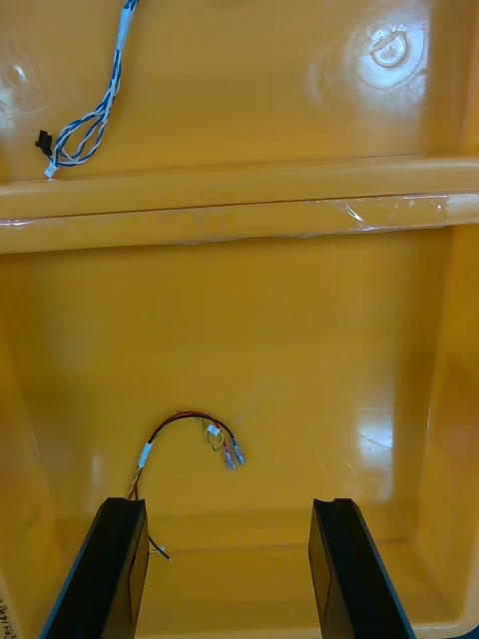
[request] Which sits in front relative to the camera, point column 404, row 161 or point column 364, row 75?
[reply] Point column 404, row 161 sits closer.
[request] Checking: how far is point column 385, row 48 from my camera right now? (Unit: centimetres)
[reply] Point column 385, row 48 sits about 21.8 cm away.
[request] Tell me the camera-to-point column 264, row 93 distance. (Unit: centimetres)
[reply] 22.4 cm, roughly.
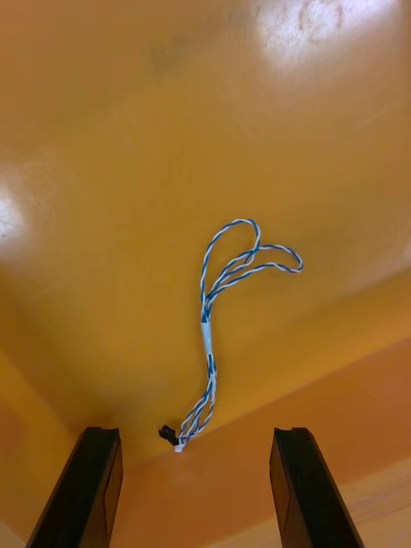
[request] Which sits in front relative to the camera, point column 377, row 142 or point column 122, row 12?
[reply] Point column 122, row 12 sits closer.
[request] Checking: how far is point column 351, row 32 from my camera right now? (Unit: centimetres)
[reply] Point column 351, row 32 sits about 15.4 cm away.
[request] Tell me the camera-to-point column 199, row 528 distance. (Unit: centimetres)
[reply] 17.6 cm, roughly.
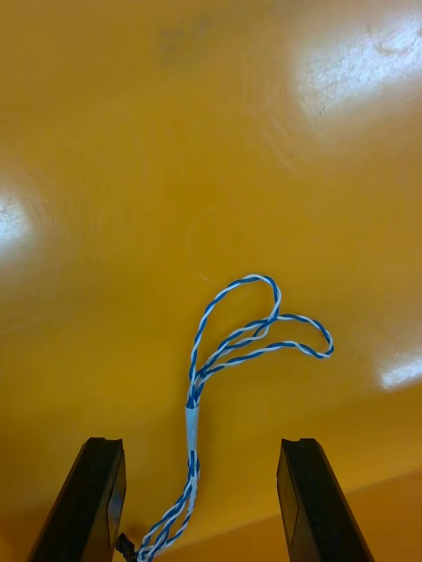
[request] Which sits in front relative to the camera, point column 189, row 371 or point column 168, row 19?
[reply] Point column 168, row 19 sits closer.
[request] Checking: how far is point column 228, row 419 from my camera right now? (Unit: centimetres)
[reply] Point column 228, row 419 sits about 15.1 cm away.
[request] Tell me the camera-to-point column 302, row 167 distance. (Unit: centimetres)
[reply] 12.5 cm, roughly.
